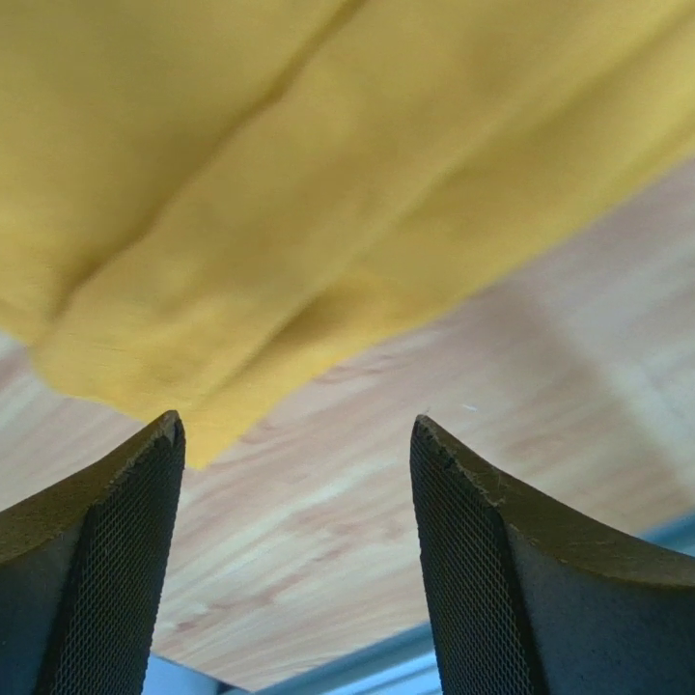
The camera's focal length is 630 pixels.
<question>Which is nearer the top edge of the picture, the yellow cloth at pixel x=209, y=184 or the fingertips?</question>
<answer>The yellow cloth at pixel x=209, y=184 is closer to the top edge than the fingertips.</answer>
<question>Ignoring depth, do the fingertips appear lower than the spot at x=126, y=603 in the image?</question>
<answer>No.</answer>
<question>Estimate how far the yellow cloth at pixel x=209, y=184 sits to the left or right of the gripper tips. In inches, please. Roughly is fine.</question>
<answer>Probably 1 in to the left.</answer>
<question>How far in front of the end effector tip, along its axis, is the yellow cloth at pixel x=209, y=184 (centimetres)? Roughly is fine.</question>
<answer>6 cm from the fingertips.</answer>
